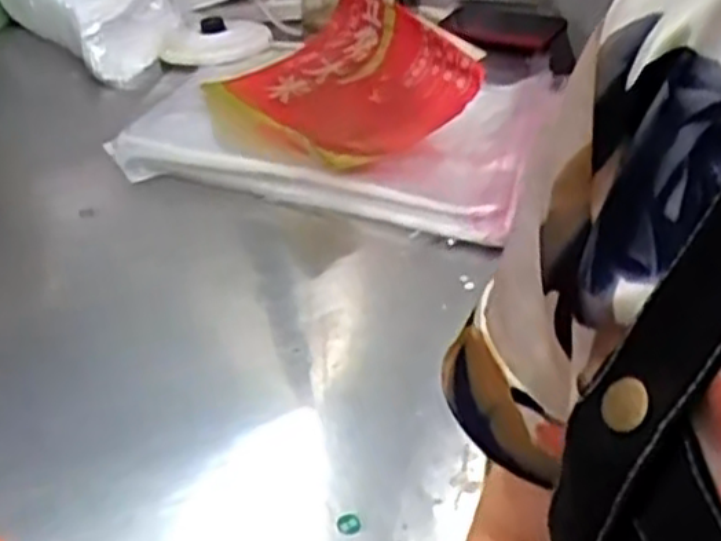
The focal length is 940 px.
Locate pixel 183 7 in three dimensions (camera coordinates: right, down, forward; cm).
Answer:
(-24.7, -36.7, 130.8)

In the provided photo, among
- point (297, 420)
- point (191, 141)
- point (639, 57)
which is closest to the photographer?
point (639, 57)

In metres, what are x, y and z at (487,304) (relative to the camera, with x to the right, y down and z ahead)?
(0.051, 0.014, 0.372)

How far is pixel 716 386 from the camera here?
24.4 centimetres

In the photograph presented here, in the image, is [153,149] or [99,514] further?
[153,149]

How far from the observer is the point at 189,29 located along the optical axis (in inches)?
52.16

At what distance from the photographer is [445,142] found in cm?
99.4

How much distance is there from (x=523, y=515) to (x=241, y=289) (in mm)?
573

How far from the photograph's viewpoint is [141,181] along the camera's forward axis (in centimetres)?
107.7

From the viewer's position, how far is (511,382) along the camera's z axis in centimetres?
36.0

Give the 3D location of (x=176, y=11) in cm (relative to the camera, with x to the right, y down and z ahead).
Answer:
(-25.7, -36.2, 131.3)

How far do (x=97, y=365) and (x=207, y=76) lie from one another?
516mm

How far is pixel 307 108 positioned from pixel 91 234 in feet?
0.94

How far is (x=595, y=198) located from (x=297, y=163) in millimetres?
736

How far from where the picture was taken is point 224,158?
1045 millimetres

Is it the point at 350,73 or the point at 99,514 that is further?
the point at 350,73

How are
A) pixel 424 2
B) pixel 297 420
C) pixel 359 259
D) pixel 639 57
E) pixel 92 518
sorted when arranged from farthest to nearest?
pixel 424 2, pixel 359 259, pixel 297 420, pixel 92 518, pixel 639 57

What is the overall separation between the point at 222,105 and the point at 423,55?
251mm

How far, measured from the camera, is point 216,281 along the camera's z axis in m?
0.96

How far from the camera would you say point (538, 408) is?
35.3cm

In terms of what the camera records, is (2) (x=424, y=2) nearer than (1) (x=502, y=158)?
No

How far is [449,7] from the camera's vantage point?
1348 mm

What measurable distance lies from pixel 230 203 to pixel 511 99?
13.19 inches
